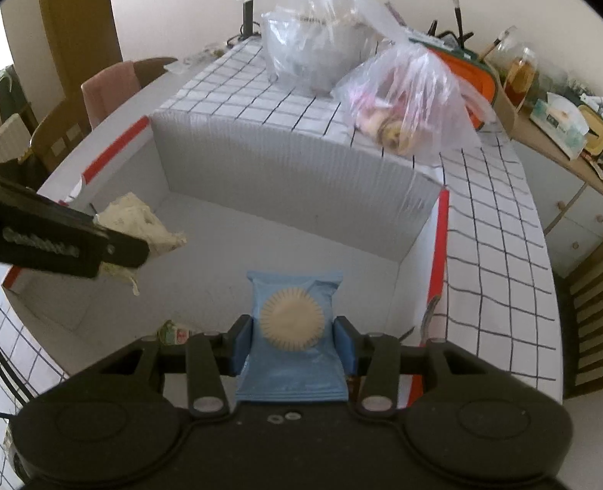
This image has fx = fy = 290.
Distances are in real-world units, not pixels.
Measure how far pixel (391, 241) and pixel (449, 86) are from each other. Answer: 0.216 metres
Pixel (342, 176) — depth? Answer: 0.219 metres
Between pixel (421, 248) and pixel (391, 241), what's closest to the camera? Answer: pixel (421, 248)
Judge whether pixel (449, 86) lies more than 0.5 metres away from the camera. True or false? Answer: false
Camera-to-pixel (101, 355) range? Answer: 0.196 metres
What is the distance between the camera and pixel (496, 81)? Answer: 0.313 metres
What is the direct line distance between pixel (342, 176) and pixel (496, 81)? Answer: 0.352 metres
